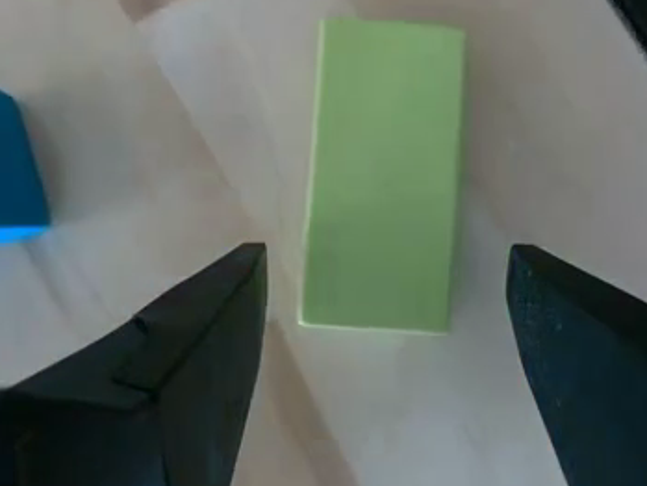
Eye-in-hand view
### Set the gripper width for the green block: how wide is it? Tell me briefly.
Side to side, the width of the green block is about 28 millimeters.

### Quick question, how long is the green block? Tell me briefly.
The estimate for the length of the green block is 58 millimeters.

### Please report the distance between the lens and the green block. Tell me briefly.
In camera coordinates, the green block has a depth of 114 millimeters.

